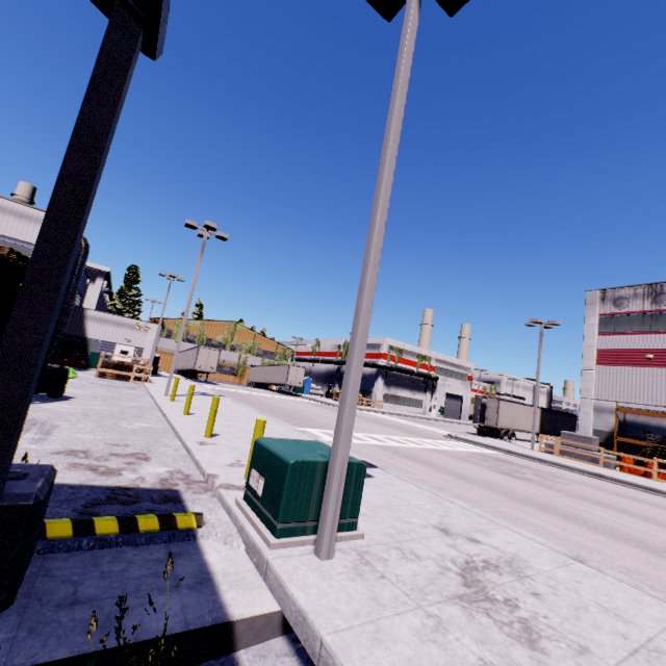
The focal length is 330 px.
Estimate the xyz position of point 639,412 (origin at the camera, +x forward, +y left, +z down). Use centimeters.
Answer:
(2498, -2299, 597)

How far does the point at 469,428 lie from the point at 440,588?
4537 cm

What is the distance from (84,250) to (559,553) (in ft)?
116

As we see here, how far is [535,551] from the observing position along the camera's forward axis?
562cm

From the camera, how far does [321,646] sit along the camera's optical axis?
2.86 m

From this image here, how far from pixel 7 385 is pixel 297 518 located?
344 centimetres

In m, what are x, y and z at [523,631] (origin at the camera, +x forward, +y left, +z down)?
(3.44, -1.97, 3.08)

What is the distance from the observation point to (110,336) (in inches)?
1192

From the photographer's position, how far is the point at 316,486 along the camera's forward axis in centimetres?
461

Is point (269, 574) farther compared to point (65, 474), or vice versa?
point (65, 474)

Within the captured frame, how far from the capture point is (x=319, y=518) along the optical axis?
4301mm

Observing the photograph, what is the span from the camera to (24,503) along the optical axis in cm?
290

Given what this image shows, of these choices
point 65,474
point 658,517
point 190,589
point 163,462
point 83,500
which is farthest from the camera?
point 658,517

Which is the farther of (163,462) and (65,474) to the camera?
(163,462)

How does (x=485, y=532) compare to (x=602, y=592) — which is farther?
(x=485, y=532)

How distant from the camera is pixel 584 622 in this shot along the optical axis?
12.4 ft

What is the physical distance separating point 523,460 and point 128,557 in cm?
2182

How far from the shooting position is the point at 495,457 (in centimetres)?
1912

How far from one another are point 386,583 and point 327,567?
707 mm

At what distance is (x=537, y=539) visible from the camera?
6.11 meters

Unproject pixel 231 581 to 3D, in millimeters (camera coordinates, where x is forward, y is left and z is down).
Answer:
(3789, 1154, 2824)

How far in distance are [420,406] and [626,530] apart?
48482 millimetres

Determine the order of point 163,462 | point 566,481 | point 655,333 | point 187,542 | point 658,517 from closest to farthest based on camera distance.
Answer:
point 187,542 < point 163,462 < point 658,517 < point 566,481 < point 655,333
